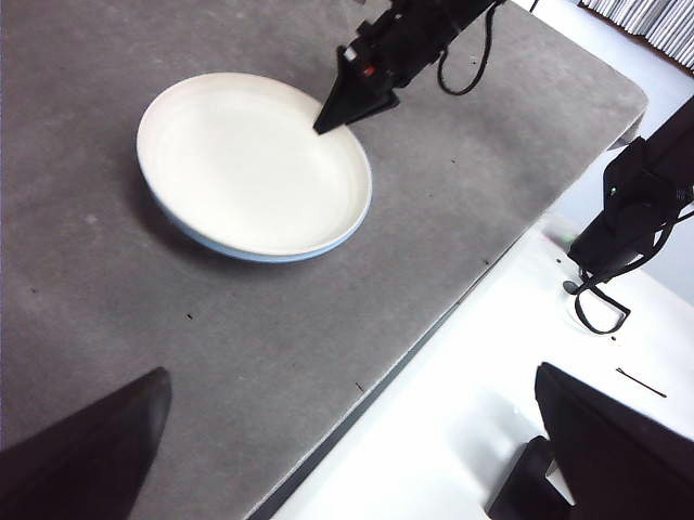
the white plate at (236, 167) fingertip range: 40.7 centimetres
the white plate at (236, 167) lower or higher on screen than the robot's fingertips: higher
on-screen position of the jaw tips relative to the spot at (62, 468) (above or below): above
